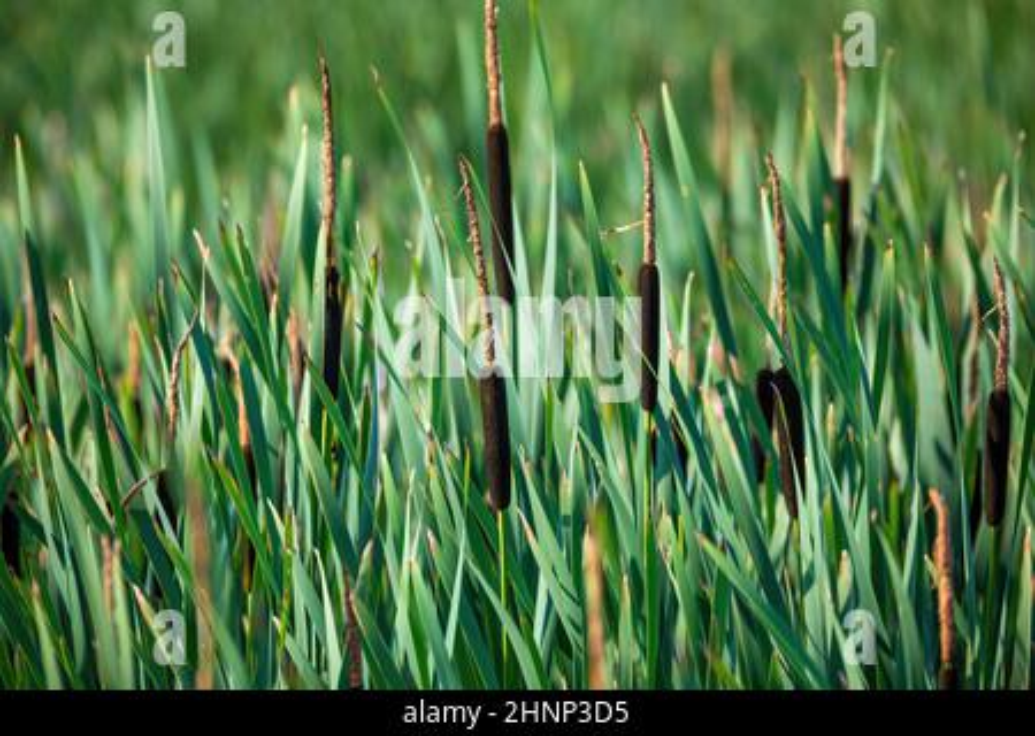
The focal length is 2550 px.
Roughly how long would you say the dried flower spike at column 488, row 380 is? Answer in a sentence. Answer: The actual length of the dried flower spike at column 488, row 380 is close to 0.31 meters.
